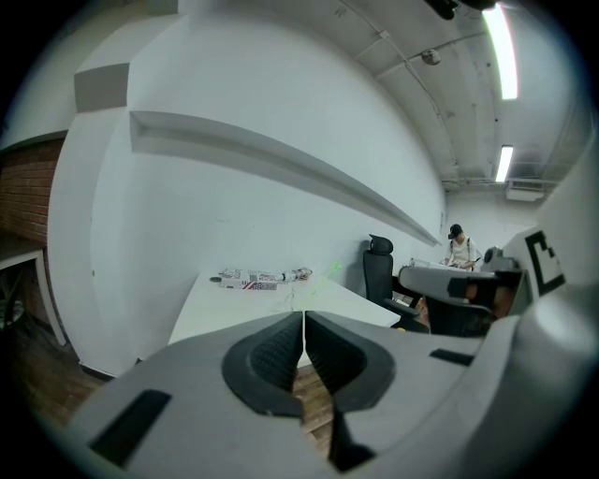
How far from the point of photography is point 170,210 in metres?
0.551

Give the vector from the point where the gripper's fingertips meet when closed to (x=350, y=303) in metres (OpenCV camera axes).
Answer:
(0.231, 0.256, 0.515)

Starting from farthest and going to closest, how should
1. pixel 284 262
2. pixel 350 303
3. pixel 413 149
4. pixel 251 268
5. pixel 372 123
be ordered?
pixel 413 149 > pixel 372 123 > pixel 284 262 > pixel 251 268 > pixel 350 303

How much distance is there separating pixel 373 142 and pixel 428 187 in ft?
6.458

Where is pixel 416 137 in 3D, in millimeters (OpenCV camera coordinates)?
(1954, -1746, 1676)

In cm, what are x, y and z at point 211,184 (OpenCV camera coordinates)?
(-46.9, -28.7, 63.8)

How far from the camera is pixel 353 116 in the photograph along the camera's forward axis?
88.9 centimetres

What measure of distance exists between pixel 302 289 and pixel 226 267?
43.9cm

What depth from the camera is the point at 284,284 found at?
748 mm

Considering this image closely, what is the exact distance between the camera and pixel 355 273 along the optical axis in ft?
4.182

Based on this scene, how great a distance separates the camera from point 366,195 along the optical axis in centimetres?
118.1

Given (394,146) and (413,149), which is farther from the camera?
(413,149)

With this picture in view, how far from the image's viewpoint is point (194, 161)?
0.576 metres

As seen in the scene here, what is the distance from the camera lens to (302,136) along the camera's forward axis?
69.2 centimetres

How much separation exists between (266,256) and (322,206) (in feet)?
1.739

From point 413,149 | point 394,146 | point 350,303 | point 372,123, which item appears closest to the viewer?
point 350,303

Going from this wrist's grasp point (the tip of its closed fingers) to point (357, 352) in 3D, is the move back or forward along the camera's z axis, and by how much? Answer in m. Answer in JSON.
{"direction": "back", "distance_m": 0.054}

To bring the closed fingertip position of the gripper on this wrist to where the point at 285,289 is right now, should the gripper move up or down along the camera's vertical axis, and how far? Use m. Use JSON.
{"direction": "down", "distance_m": 0.203}

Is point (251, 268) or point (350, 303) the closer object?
point (350, 303)

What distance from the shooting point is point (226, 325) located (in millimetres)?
346

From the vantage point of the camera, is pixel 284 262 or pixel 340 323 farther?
pixel 284 262

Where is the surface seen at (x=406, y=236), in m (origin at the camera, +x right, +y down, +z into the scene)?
(1.605, -0.051, 1.853)

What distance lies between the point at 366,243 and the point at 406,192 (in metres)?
0.891

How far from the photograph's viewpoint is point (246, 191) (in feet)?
2.411

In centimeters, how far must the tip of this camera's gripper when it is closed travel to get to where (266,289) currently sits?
58.8

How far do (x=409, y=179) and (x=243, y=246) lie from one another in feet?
6.679

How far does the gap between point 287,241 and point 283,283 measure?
26.2 centimetres
